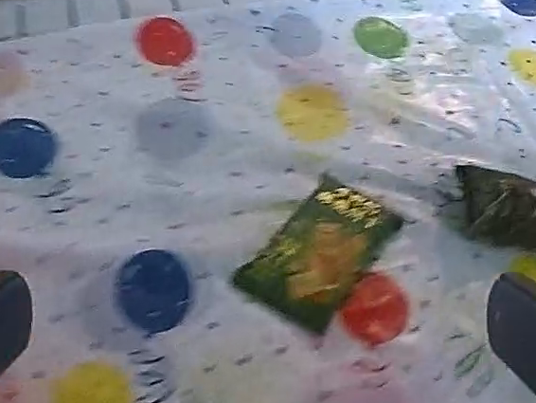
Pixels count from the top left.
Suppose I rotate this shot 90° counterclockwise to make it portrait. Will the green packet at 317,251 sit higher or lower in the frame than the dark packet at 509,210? lower
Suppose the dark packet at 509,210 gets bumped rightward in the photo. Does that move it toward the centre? no
